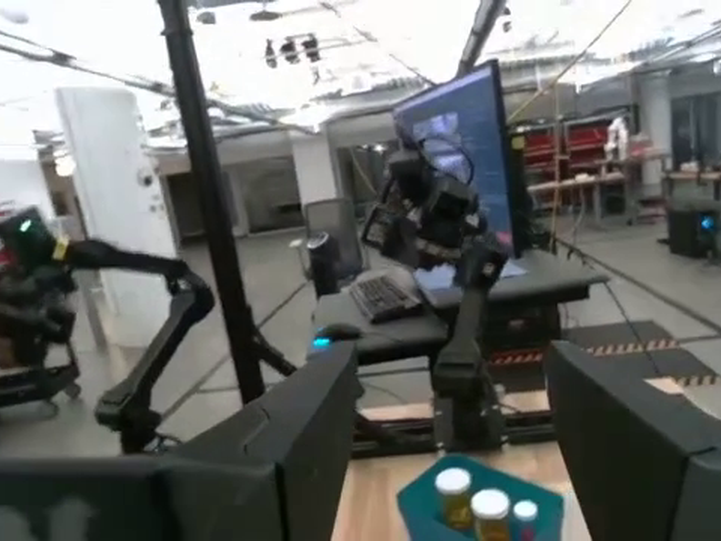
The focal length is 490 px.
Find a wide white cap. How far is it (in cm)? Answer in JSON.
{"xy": [490, 501], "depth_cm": 60.1}
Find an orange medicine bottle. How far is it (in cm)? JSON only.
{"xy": [454, 480], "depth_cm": 65.9}
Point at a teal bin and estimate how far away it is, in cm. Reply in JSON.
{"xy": [416, 498], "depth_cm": 66.6}
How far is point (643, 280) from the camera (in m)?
4.823
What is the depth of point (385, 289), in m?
1.633
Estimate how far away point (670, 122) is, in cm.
524.9
